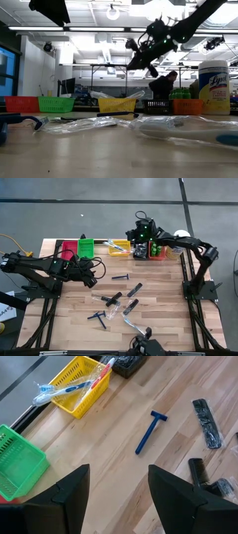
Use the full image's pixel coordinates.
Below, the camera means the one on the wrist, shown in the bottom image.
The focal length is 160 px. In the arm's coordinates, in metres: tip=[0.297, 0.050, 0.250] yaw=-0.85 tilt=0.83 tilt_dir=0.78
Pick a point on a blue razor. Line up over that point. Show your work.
Blue razor: at (148, 432)
Going straight down, the gripper lands at: (118, 510)
Error right in the image ≈ 0.075 m
Error up in the image ≈ 0.159 m
Image right, in the arm's axes = (cos(yaw), sin(yaw)) = (cos(-0.85), sin(-0.85)) = (0.660, -0.751)
Image up, in the arm's axes = (-sin(yaw), cos(yaw)) = (0.751, 0.660)
Move = error right × image right + error up × image up = 0.075 × (0.660, -0.751) + 0.159 × (0.751, 0.660) = (0.169, 0.049) m
Goal = tip + move = (0.297, 0.050) + (0.169, 0.049) = (0.466, 0.099) m
Distance to move = √(0.169² + 0.049²) = 0.176 m
Lined up already (within 0.02 m)? 0.176 ≥ 0.02, so no
